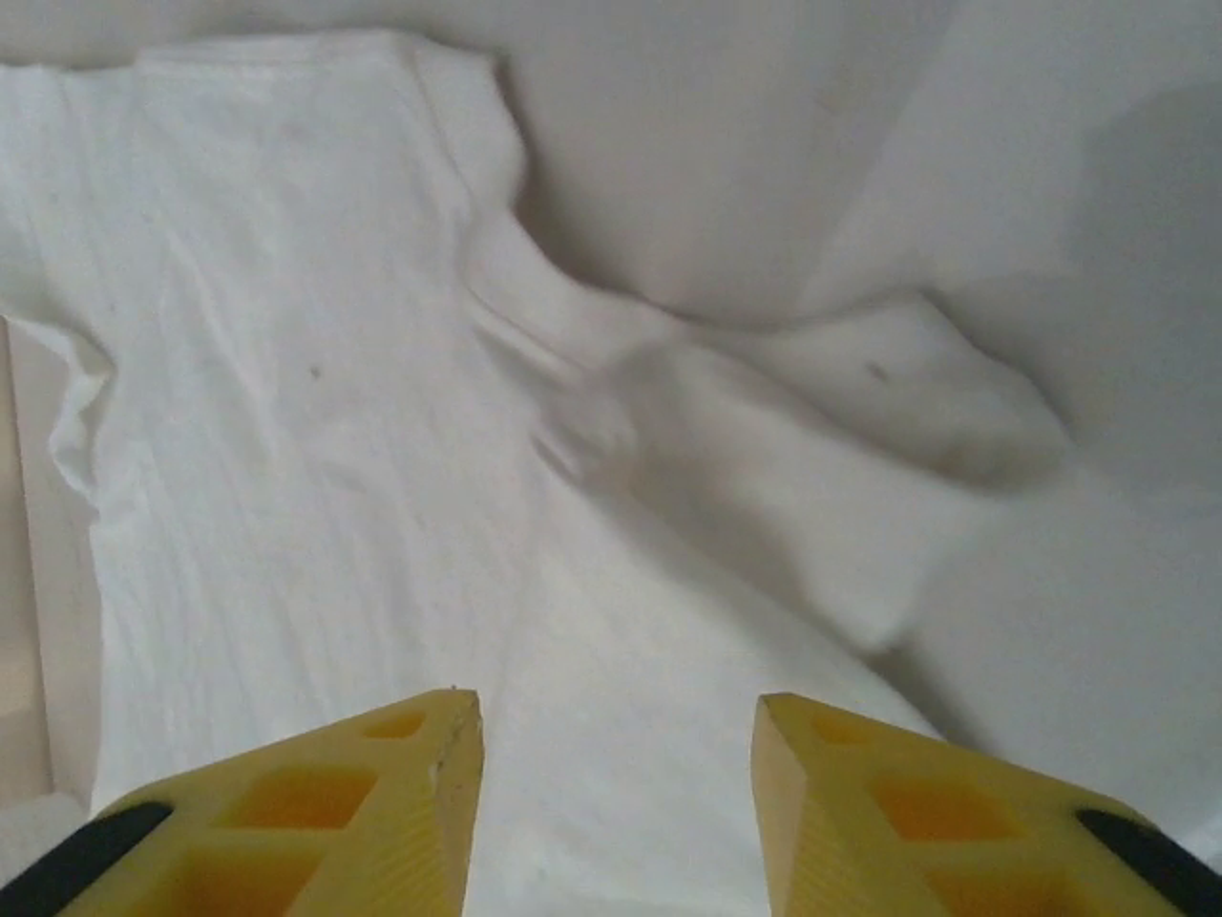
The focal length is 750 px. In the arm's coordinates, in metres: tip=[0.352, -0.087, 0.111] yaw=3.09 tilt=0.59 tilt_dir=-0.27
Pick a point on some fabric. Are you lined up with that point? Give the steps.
Fabric: pixel (388, 463)
Where the gripper would land: (853, 485)
Gap right in the picture ≈ -0.160 m
Gap up in the picture ≈ -0.027 m (measured parallel to the ground, though from here the point appears above the landing spot)
Picture right, in the arm's axes = (cos(yaw), sin(yaw)) = (cos(3.09), sin(3.09)) = (-0.999, 0.052)
Picture up, in the arm's axes = (-sin(yaw), cos(yaw)) = (-0.052, -0.999)
Move = gap right × picture right + gap up × picture up = -0.160 × (-0.999, 0.052) + (-0.027) × (-0.052, -0.999) = (0.161, 0.019) m
Target = tip + move = (0.352, -0.087) + (0.161, 0.019) = (0.513, -0.068) m
Length of the move = √(0.161² + 0.019²) = 0.162 m
Lined up (within 0.02 m)? 0.162 ≥ 0.02, so no
